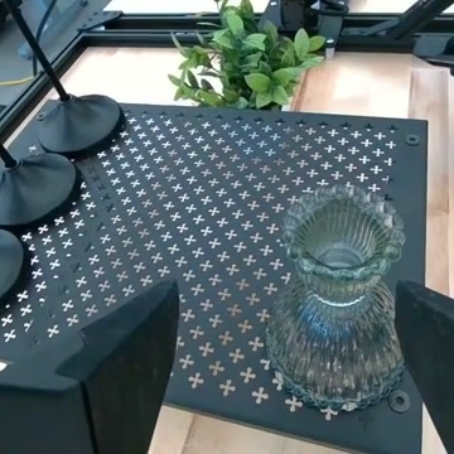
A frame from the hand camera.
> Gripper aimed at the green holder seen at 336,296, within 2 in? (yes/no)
yes
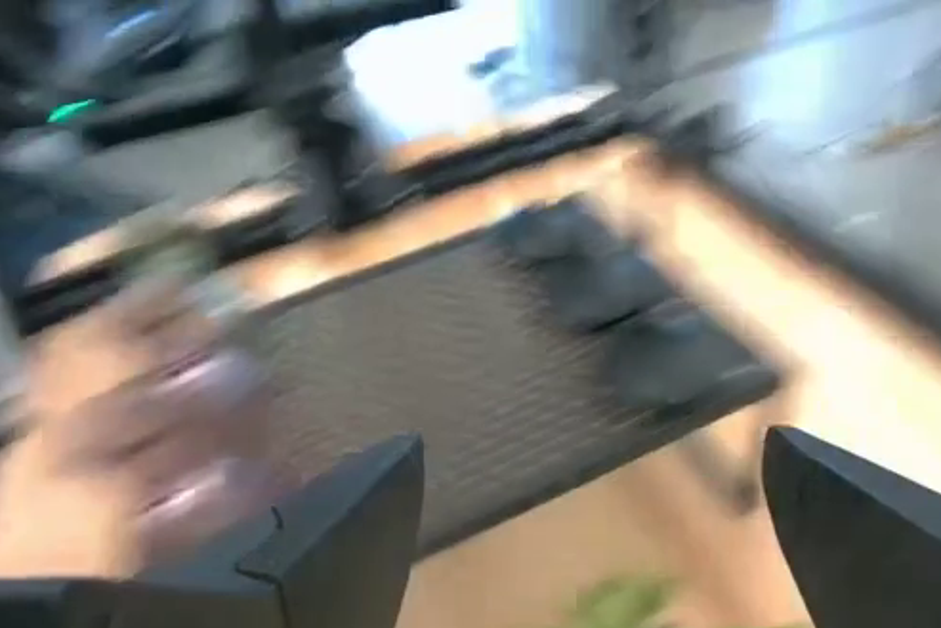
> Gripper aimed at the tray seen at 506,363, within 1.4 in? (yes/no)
no
